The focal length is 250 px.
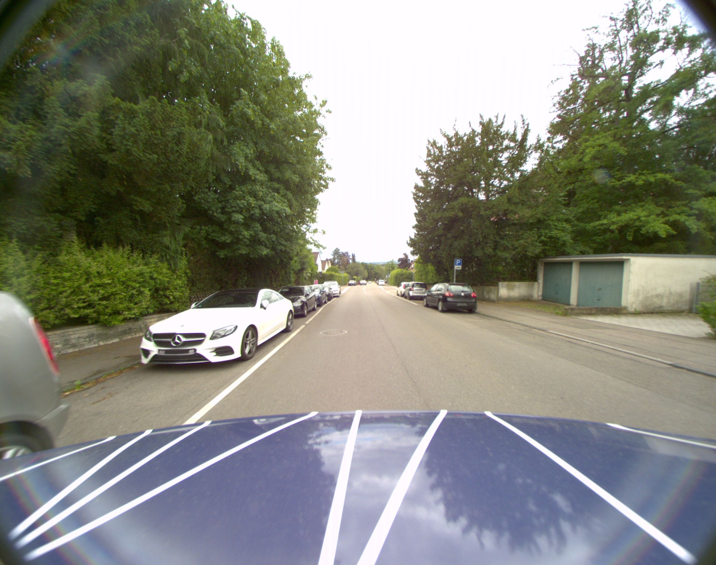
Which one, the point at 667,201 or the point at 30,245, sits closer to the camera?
the point at 30,245

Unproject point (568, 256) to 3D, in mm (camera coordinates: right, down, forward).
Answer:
(12603, -1753, 15147)

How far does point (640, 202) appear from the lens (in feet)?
46.6

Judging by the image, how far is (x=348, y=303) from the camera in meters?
18.4

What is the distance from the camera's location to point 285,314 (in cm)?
754

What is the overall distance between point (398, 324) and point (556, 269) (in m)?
11.5

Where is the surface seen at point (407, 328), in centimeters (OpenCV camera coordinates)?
(167, 150, 869)

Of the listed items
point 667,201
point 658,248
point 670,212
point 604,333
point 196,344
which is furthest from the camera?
point 667,201

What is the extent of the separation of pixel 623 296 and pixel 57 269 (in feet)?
59.0

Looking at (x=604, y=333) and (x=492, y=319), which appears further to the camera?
(x=492, y=319)

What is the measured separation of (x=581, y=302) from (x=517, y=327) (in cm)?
710

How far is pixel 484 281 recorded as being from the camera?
57.3ft

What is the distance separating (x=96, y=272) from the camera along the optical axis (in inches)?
222

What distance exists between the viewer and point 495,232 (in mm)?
15342

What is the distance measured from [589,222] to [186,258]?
2149cm

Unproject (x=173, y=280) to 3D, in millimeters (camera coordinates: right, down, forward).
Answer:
(-5756, -161, 7781)

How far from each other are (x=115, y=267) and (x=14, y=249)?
162 cm

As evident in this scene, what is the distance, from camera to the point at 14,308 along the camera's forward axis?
435 centimetres

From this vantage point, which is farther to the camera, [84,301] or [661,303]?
[661,303]

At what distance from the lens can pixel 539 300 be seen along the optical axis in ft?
51.4

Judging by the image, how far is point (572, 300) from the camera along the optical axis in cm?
1319

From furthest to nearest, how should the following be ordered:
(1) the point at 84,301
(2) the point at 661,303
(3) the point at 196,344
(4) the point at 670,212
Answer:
(4) the point at 670,212, (2) the point at 661,303, (1) the point at 84,301, (3) the point at 196,344

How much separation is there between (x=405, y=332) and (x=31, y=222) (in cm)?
869
